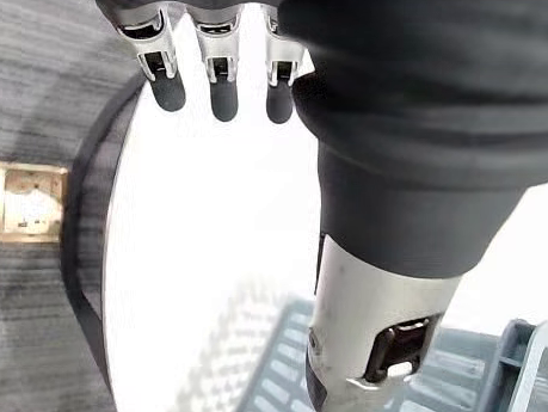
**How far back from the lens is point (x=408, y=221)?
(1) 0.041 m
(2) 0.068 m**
2

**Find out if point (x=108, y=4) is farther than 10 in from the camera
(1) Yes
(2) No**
2

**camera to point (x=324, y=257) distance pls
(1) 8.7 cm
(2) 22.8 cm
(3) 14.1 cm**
1

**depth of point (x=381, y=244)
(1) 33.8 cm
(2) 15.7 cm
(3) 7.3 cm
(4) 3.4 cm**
3

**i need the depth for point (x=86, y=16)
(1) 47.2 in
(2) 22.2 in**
2

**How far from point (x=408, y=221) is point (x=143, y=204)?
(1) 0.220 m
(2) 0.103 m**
1

